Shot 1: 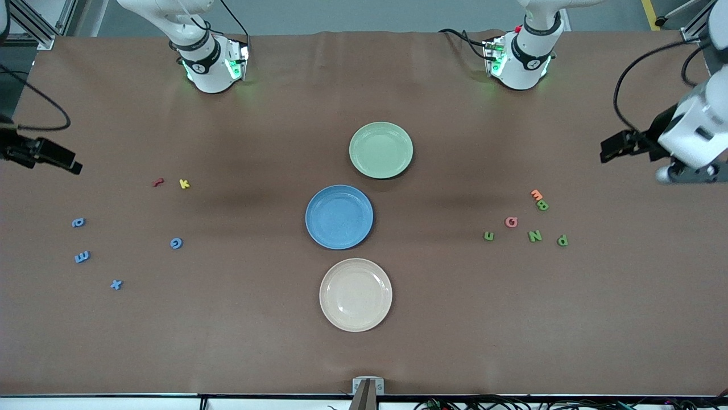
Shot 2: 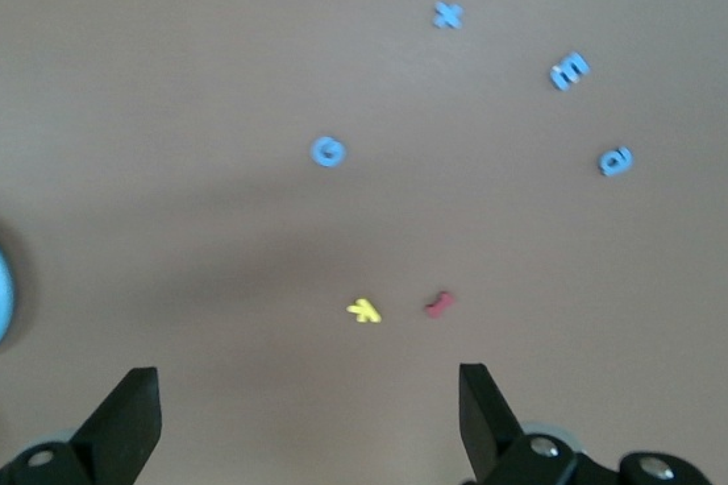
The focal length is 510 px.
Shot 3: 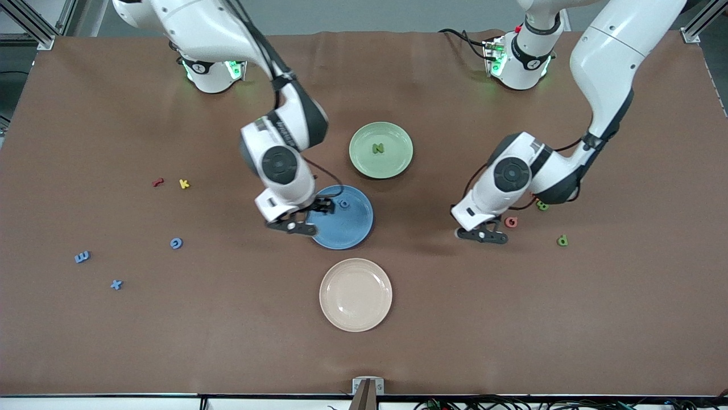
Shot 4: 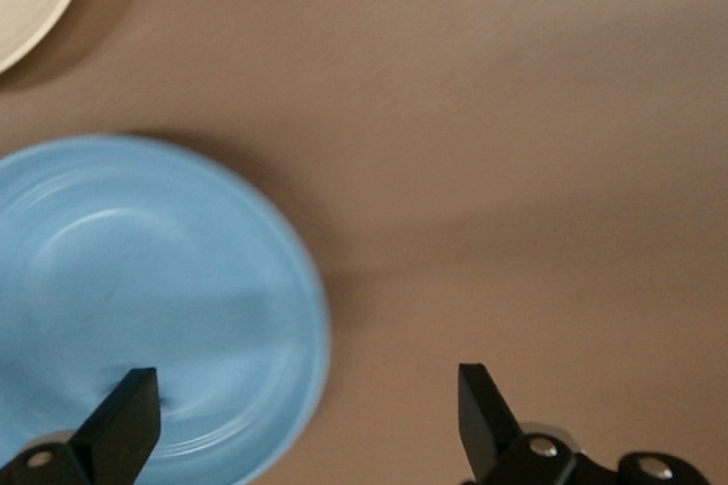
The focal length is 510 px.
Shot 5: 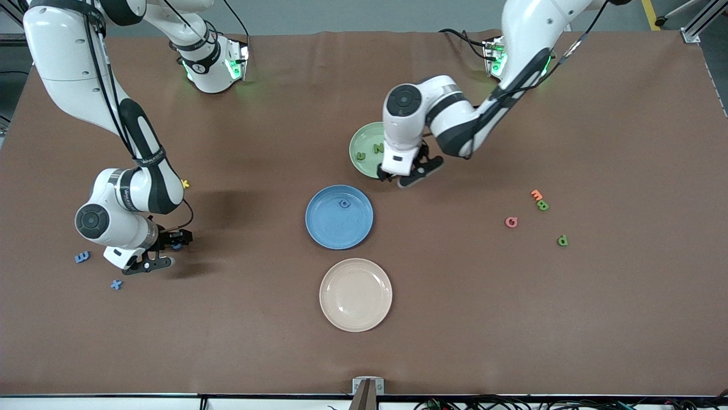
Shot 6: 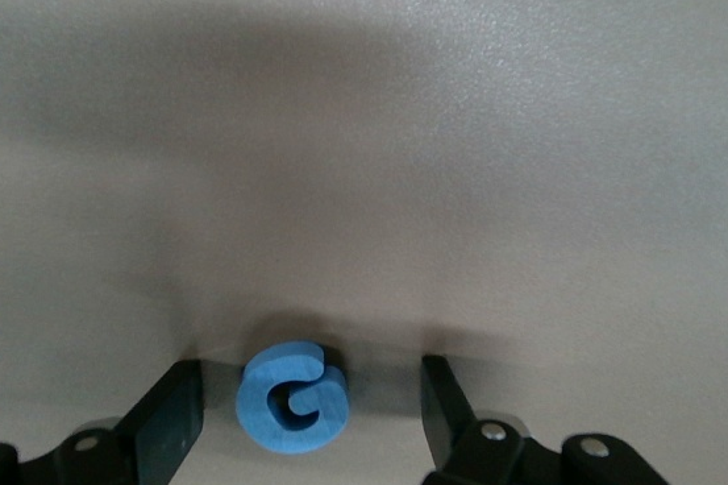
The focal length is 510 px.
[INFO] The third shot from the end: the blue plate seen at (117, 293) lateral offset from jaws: 0.10 metres to the left
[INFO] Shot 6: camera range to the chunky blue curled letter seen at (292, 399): 0.14 metres
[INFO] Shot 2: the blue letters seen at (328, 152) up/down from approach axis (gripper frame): 0.05 metres up
